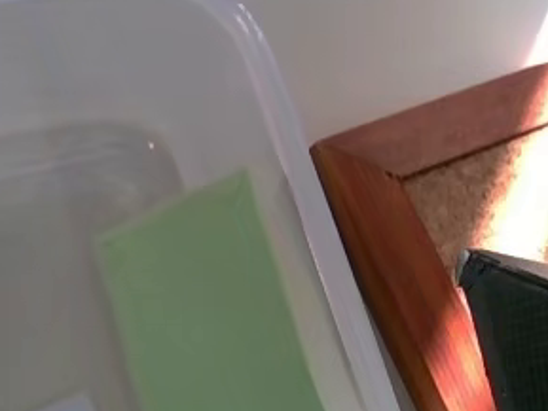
1. What depth does the camera see the surface at column 141, row 194 at? Answer in a sentence.
It's 20.0 cm away.
2. Is the surface at column 473, row 269 located more distant from the camera compared to the surface at column 50, row 152? Reply YES or NO.
NO.
3. Which has the larger depth value, the surface at column 152, row 279 or the surface at column 537, row 17? Tell me briefly.
The surface at column 537, row 17.
4. Tell me the distance from the viewpoint to the surface at column 59, row 110. Answer in a sentence.
The surface at column 59, row 110 sits about 19.5 cm away.
